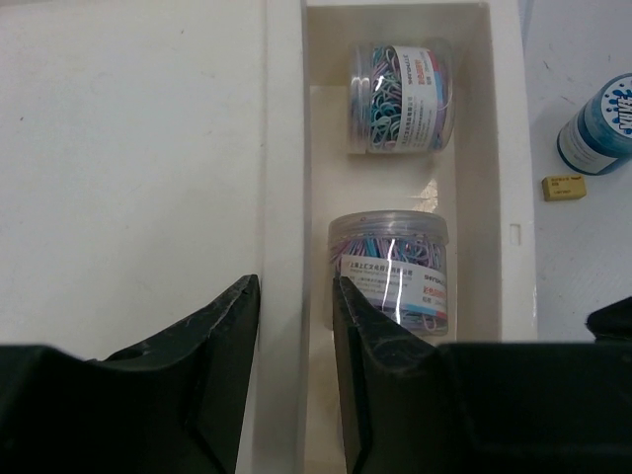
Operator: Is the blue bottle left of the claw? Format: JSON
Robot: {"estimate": false}
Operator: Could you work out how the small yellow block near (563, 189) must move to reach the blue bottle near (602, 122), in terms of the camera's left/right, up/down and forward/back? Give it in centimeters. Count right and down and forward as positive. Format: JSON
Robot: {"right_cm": 0.2, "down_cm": -4.8, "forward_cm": -4.7}
